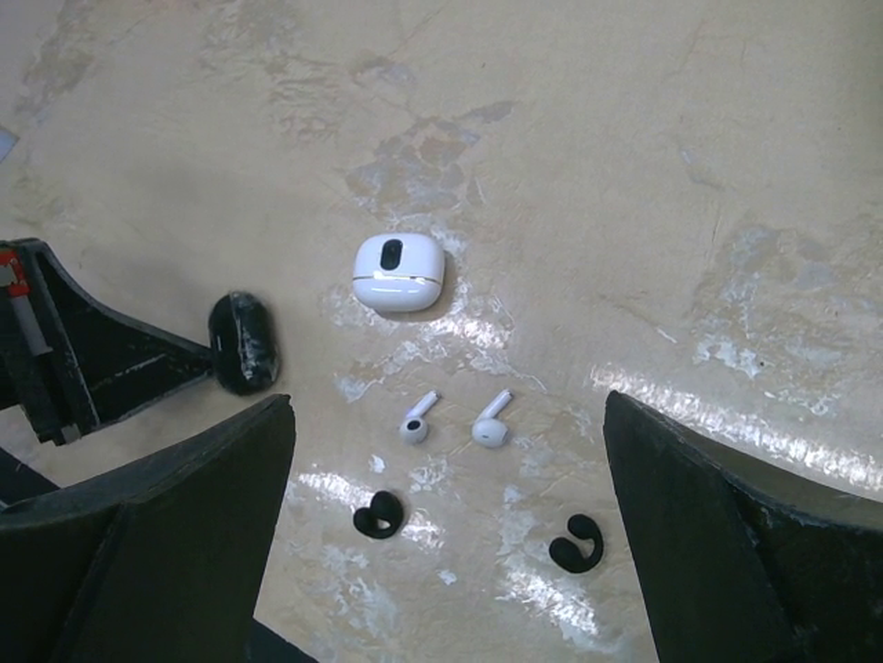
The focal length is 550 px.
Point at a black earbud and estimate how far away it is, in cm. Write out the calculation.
Pixel: (566, 553)
Edge pixels: (562, 568), (597, 523)
Size in the image = sqrt((597 - 562)^2 + (568 - 523)^2) = 57 px
Real size ≈ 2.7 cm
Depth = focal length * real size / size in the image = 550 * 2.7 / 57 = 26.1 cm
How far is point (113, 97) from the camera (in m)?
0.447
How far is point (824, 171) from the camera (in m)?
0.266
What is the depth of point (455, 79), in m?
0.346
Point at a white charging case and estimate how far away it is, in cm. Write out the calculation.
Pixel: (400, 265)
Edge pixels: (353, 272), (443, 272)
Size in the image = 443 - 353 = 90 px
Real size ≈ 5.2 cm
Depth = focal length * real size / size in the image = 550 * 5.2 / 90 = 31.8 cm
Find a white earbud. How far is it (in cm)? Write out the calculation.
Pixel: (489, 431)
Edge pixels: (487, 447), (494, 400)
Size in the image = sqrt((494 - 487)^2 + (447 - 400)^2) = 48 px
Real size ≈ 2.4 cm
Depth = focal length * real size / size in the image = 550 * 2.4 / 48 = 27.5 cm
